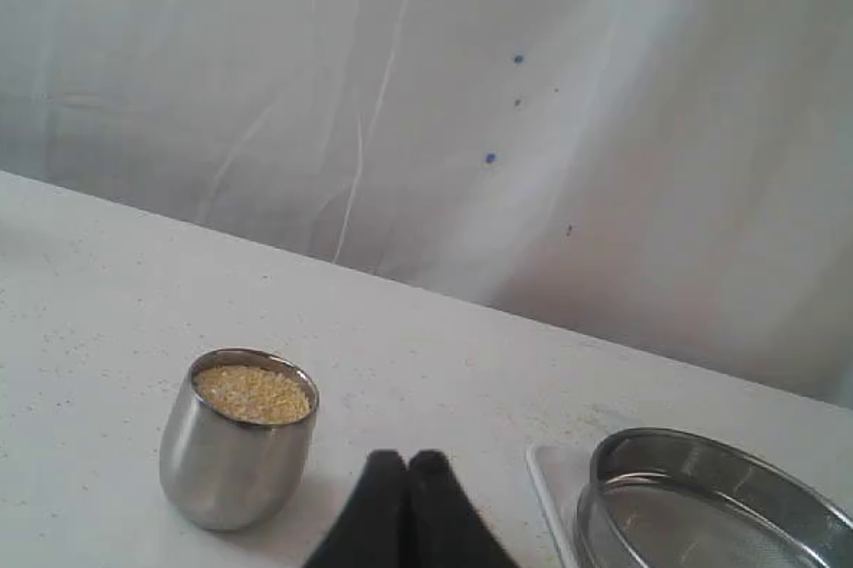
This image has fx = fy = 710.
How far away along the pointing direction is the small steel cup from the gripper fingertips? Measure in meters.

Around 0.181 m.

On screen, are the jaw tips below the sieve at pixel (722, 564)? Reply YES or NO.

NO.

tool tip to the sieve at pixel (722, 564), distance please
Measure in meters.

Around 0.450 m.

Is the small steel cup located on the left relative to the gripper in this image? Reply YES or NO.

YES.

